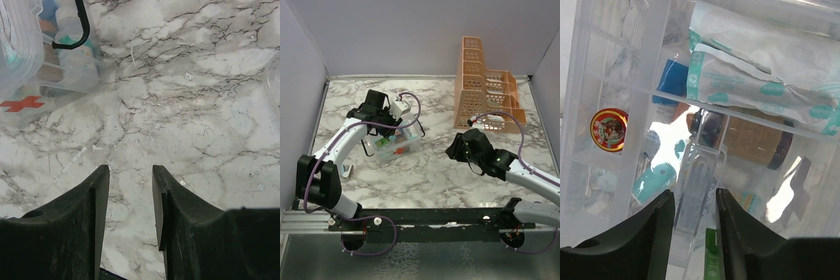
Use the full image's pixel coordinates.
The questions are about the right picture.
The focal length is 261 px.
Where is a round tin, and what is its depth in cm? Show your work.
Location: (609, 129)
Edges: (603, 150), (611, 108)
Apparent size = sqrt((611 - 603)^2 + (150 - 108)^2) = 43 px
Actual size ≈ 2.5 cm
Depth = focal length * actual size / apparent size = 261 * 2.5 / 43 = 15.2 cm
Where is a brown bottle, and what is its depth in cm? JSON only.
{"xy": [751, 141], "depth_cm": 23.6}
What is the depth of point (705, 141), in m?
0.244
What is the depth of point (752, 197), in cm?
25.9
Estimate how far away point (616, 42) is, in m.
0.247
